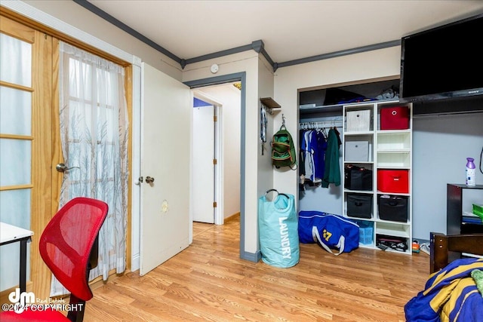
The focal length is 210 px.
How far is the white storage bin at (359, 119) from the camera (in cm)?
275.8
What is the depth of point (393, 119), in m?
2.578
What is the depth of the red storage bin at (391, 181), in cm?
258.0
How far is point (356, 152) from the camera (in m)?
2.789
